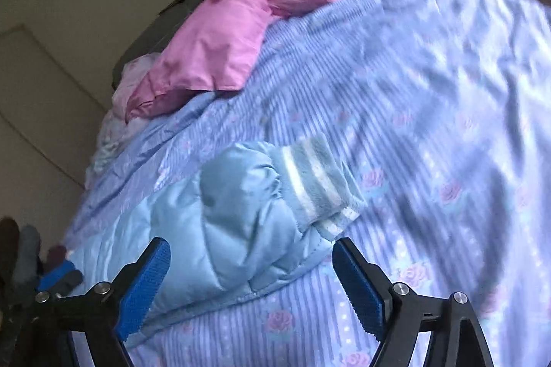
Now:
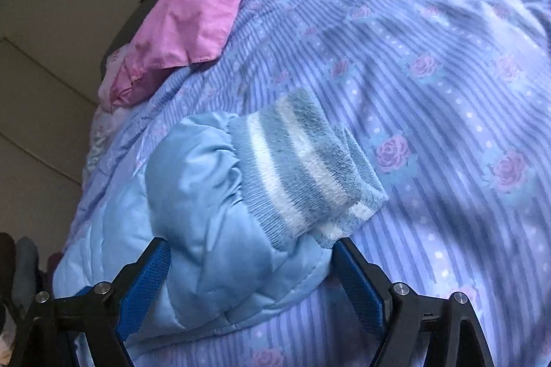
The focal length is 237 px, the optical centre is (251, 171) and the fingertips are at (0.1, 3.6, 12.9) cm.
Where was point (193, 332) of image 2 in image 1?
[220, 300]
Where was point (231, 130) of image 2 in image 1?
[272, 156]
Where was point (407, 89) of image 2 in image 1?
[388, 136]
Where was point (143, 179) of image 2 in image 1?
[197, 183]
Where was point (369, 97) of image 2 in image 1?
[361, 140]
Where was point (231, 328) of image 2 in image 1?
[252, 295]
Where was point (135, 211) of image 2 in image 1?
[191, 206]
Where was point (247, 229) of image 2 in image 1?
[285, 213]
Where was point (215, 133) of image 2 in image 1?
[262, 156]
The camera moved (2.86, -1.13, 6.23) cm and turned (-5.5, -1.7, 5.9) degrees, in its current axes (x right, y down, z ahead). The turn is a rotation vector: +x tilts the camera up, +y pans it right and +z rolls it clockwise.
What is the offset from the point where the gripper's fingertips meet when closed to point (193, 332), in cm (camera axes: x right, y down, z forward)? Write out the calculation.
Same point in image 1: (220, 300)
Lens distortion: too large to triangulate
Depth ≈ 12.4 cm
Right of the camera ≈ -3.7 cm
Down from the camera ≈ 10.5 cm
Offset = (right, down, depth) - fingertips = (-3.7, 10.5, 12.4) - (0.1, 3.6, 12.9) = (-3.8, 6.9, -0.5) cm
Would closing now pinch that exact spot? no
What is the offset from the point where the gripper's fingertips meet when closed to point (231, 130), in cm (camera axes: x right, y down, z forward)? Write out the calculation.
Same point in image 1: (272, 156)
Lens distortion: small
With the camera's turn undone = (272, 156) rotated by (5.5, 1.7, -5.9) degrees = (277, 130)
Disparity in x = 277 - 231 = 46 px
Pixels from centre = 277 - 251 = 26 px
Depth = (focal length × move right - pixels from centre × move ahead) / disparity = (237 × 2.86 - 26 × 6.23) / 46 = (677.82 - 161.98) / 46 = 515.84 / 46 = 11.2 cm
Right of the camera = (x - centre x) × depth / focal length = (231 - 251) × 11.2 / 237 = -0.9 cm
Down from the camera = (y - centre y) × depth / focal length = (130 - 171) × 11.2 / 237 = -1.9 cm
Offset = (right, down, depth) - fingertips = (-0.9, -1.9, 11.2) - (0.1, 3.6, 12.9) = (-1.0, -5.5, -1.7) cm
Would closing now pinch that exact spot? no
